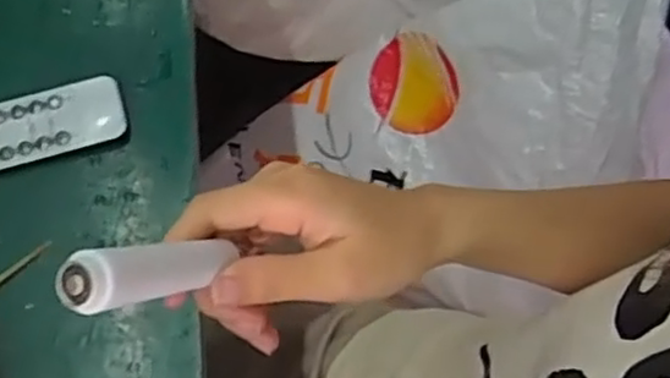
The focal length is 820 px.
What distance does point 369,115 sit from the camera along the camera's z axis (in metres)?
0.741

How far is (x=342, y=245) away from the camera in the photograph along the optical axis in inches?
12.86

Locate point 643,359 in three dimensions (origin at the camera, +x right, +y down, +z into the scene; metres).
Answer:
(0.111, 0.061, 0.307)

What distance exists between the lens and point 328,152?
2.473ft

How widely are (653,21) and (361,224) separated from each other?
0.367 m

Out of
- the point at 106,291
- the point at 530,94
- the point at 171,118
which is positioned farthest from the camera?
the point at 530,94

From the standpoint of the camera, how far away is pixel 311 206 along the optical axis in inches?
12.62

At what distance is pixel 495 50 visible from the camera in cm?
66.0

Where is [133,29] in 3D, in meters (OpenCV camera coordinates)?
(-0.113, -0.090, 0.454)

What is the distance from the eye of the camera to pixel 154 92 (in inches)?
17.18

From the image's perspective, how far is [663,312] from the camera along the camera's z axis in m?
0.313

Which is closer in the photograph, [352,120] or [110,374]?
[110,374]

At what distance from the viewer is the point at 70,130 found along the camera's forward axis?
0.422m

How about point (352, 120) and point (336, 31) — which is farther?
point (336, 31)

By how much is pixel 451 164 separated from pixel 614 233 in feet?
1.049

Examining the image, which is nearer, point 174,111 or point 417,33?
point 174,111

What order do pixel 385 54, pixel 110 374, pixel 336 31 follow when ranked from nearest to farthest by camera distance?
1. pixel 110 374
2. pixel 385 54
3. pixel 336 31

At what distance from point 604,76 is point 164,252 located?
0.427 metres

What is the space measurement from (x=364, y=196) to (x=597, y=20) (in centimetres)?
34.2

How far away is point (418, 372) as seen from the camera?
575mm

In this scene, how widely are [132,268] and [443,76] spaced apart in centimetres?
48.6

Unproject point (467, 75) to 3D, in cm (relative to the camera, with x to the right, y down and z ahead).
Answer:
(10.9, -9.4, 68.9)

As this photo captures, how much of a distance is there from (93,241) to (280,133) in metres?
0.394
